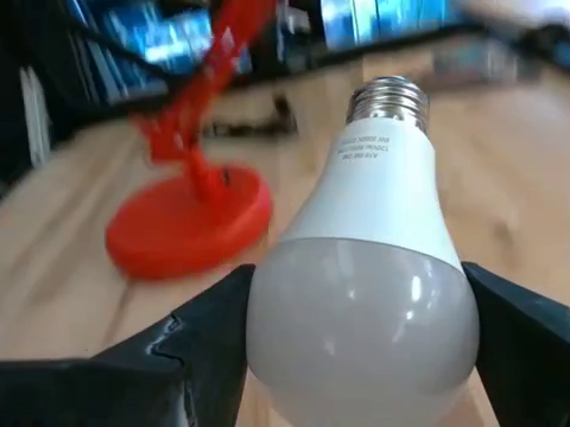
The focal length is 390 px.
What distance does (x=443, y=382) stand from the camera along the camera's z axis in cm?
7.6

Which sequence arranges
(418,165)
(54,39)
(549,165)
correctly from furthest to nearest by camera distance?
(54,39) → (549,165) → (418,165)

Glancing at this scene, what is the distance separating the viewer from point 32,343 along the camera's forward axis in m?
0.29

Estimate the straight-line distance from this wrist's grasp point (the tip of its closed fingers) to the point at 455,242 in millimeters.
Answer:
188

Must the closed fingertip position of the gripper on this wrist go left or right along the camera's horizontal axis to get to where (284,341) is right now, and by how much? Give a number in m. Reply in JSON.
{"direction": "left", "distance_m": 0.021}

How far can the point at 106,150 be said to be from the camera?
598 mm

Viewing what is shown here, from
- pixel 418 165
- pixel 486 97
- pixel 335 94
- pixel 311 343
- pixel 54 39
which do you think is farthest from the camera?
pixel 54 39

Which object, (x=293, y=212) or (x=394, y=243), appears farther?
(x=293, y=212)

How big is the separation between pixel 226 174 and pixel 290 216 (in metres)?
0.07

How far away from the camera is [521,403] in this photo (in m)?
0.07

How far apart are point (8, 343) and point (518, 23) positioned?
827 mm

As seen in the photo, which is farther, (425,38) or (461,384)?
(425,38)

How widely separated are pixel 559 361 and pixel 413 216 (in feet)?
0.14

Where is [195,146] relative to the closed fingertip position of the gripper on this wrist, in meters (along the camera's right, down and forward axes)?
(-0.094, -0.074, 0.216)

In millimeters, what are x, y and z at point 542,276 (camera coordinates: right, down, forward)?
(159, 39, 223)

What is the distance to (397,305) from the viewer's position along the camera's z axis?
0.07 metres

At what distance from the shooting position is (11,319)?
0.33 meters

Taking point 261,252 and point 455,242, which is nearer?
point 455,242

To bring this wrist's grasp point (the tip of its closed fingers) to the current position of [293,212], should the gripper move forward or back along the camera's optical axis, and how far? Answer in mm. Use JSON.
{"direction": "forward", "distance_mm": 237}

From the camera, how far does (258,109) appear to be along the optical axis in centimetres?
58.7

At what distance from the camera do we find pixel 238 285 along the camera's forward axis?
0.09 meters

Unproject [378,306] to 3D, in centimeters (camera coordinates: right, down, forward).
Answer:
(1.9, 1.8, 7.5)

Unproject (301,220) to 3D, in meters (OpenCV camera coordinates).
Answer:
(0.004, 0.002, 0.095)

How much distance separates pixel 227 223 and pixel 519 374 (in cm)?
26.0

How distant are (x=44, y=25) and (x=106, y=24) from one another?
2.70 meters

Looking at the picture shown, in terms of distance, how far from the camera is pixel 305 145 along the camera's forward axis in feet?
1.48

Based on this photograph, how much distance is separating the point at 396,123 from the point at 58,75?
2.372 feet
